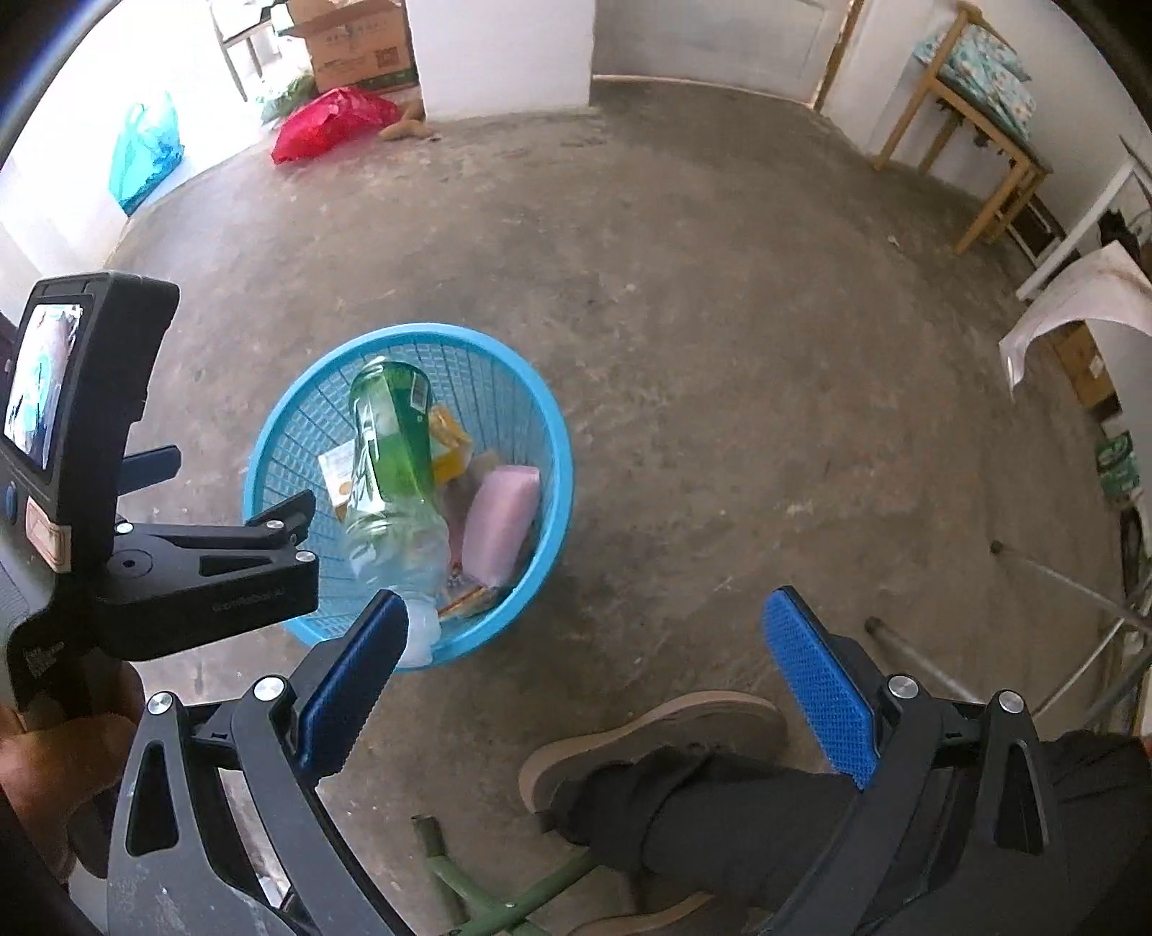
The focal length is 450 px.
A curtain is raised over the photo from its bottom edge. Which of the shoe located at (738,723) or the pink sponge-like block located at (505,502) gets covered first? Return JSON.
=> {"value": "the shoe"}
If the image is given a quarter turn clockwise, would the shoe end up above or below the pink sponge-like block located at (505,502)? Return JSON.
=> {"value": "below"}
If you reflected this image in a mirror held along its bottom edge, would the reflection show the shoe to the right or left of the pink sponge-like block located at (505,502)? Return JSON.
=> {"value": "right"}
